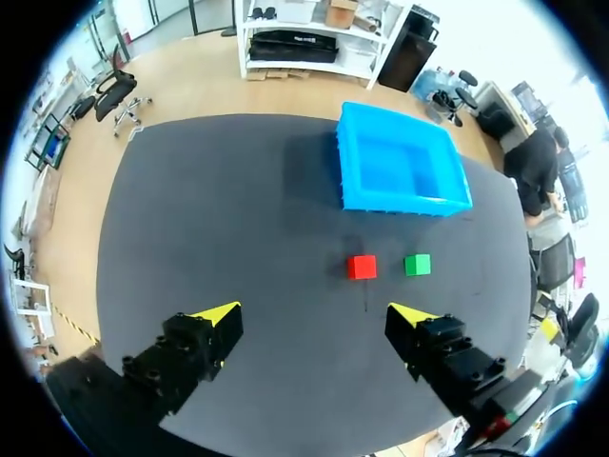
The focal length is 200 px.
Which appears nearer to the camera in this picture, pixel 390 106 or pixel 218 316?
pixel 218 316

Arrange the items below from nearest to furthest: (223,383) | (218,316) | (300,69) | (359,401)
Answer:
(218,316) < (223,383) < (359,401) < (300,69)

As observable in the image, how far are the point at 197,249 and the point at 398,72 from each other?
201.7 cm

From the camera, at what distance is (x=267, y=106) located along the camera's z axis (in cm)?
119.2

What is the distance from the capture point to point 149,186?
25.0 centimetres

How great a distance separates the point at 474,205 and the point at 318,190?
37.2 centimetres

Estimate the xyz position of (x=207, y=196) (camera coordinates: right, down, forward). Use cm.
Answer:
(-15.8, -5.4, 26.7)

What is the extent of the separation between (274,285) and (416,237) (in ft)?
0.778

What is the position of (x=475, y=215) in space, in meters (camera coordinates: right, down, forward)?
(0.369, -0.040, 0.347)

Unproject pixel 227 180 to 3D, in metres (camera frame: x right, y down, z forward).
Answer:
(-0.131, -0.081, 0.280)

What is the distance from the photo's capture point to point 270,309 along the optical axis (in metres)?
0.245

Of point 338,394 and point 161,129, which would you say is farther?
point 161,129

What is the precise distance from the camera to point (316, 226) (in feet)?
0.931

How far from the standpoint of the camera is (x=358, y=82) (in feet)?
4.578

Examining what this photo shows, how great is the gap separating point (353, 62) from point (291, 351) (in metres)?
1.823

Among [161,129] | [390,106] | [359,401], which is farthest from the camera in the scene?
[390,106]

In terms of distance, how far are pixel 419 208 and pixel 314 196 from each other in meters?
0.166

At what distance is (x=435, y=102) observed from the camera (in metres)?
1.295

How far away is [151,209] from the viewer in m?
0.242

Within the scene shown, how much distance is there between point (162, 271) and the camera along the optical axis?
22.6 cm

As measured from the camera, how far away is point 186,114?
3.590 ft

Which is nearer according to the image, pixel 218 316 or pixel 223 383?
pixel 218 316

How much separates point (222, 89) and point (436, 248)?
176.2cm
